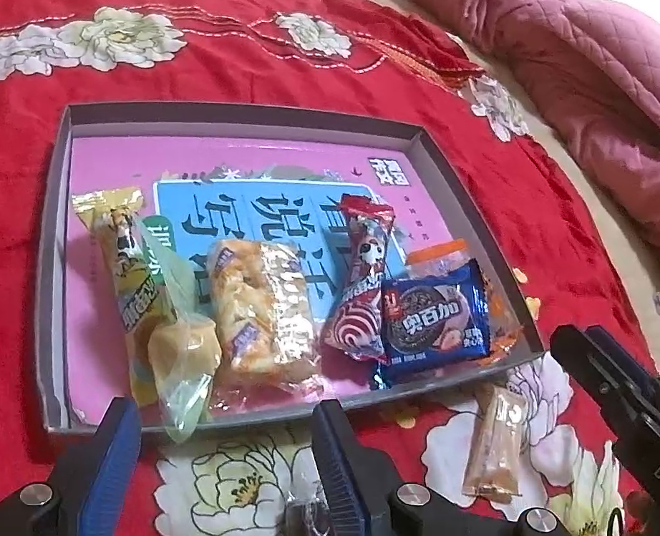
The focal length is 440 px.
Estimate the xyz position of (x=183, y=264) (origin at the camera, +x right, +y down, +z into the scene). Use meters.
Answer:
(-0.078, -0.002, 0.229)

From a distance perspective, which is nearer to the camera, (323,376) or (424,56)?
(323,376)

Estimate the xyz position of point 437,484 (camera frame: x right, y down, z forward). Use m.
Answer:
(0.067, 0.120, 0.227)

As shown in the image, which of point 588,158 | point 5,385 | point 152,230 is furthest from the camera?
point 588,158

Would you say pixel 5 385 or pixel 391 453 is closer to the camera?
pixel 5 385

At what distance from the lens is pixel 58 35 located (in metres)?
0.323

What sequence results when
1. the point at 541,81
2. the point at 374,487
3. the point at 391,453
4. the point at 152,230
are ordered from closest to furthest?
the point at 374,487 → the point at 391,453 → the point at 152,230 → the point at 541,81

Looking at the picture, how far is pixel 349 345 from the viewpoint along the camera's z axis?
9.42 inches

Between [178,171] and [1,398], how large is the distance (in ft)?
0.613

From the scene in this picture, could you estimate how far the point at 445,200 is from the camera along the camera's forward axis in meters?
0.361

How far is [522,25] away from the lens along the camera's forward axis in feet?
2.141

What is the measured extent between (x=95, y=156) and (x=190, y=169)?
0.221ft

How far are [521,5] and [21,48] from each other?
2.515 ft

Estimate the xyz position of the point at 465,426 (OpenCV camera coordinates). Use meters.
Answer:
(0.089, 0.095, 0.256)

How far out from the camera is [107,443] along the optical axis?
0.083 m

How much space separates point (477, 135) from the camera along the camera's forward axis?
0.481 meters

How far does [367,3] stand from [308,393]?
57.8cm

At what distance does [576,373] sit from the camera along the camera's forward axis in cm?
18.2

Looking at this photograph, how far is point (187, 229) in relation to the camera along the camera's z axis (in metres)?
0.258

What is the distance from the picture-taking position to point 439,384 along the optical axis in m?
0.228

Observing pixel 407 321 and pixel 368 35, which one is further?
pixel 368 35

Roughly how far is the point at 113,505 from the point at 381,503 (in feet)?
0.189

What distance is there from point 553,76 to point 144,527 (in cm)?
84.2
